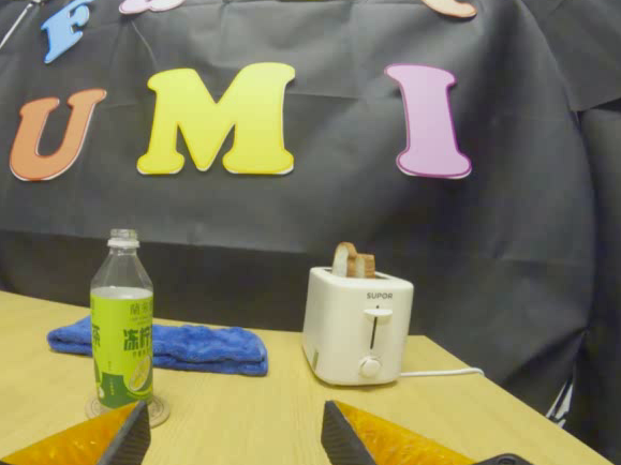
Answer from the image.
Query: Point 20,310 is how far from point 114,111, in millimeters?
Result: About 607mm, straight-line.
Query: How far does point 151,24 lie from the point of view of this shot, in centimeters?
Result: Depth: 77.4cm.
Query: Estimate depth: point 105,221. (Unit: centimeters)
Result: It's about 68.1cm away.
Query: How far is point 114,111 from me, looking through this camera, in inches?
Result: Somewhere near 28.6in.
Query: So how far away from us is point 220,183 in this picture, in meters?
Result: Somewhere near 0.690m.
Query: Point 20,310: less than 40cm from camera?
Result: Nope.
